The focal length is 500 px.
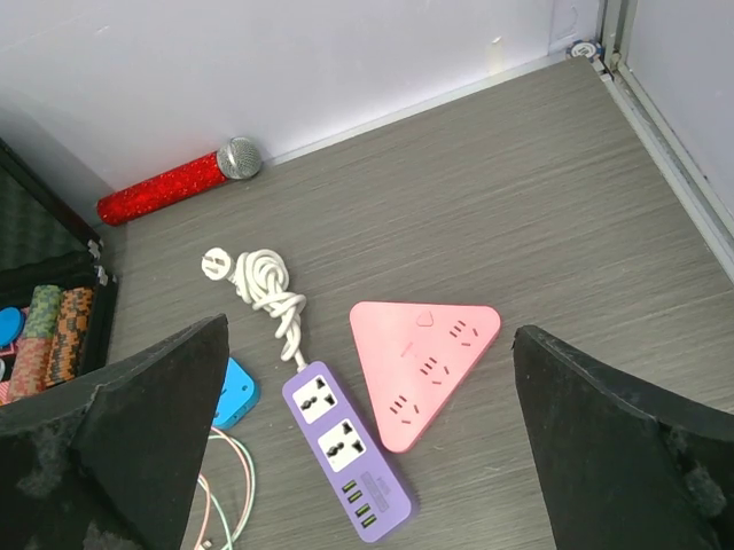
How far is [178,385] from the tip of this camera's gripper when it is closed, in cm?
5.7

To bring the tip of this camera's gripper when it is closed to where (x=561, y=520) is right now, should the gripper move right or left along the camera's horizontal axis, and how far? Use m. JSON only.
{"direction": "right", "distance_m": 0.043}

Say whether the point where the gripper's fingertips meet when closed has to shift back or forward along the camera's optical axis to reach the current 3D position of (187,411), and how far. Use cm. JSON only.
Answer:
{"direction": "back", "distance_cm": 3.0}

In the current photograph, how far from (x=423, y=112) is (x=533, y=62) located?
0.146m

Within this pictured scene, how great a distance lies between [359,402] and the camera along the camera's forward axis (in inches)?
18.38

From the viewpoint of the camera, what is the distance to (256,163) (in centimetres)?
61.9

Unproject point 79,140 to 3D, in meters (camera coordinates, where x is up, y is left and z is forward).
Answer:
(0.158, 0.336, 0.585)

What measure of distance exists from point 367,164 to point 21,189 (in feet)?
1.234

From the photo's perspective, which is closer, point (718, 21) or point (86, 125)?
point (718, 21)

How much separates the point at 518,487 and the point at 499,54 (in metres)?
0.476

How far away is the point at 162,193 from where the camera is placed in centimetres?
63.7

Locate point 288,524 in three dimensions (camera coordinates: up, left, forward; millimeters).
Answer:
(-221, 69, 438)

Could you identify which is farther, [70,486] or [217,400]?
[217,400]

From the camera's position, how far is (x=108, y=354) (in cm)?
58.4

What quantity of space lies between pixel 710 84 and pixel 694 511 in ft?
1.668

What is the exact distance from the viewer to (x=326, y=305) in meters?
0.524

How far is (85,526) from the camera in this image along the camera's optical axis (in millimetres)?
80

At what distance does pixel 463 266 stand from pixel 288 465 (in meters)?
0.255

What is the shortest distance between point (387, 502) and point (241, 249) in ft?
1.096

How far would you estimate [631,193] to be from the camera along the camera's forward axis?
0.478m

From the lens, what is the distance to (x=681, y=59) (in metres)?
0.473

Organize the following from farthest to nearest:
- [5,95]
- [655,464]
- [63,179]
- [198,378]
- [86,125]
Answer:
[63,179], [86,125], [5,95], [198,378], [655,464]

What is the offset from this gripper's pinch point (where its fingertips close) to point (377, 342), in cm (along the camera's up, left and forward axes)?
(-4.2, -0.9, 29.2)

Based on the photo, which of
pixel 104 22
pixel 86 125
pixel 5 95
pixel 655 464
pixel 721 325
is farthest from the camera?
pixel 86 125

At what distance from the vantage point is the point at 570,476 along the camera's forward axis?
10.4 cm

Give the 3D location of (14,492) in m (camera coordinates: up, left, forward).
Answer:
(-0.028, 0.045, 0.064)
